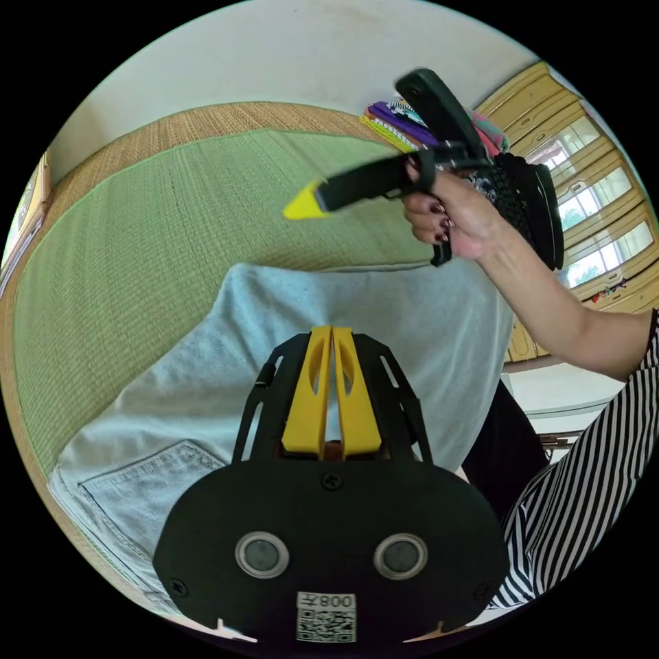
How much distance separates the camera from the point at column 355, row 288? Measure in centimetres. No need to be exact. 23 cm
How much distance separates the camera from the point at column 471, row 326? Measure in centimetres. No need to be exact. 31 cm
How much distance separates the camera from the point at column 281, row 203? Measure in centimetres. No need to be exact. 24 cm
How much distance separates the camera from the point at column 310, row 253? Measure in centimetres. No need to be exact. 24 cm
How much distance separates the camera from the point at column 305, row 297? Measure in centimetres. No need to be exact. 21 cm
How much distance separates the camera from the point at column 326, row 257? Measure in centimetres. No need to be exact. 25 cm
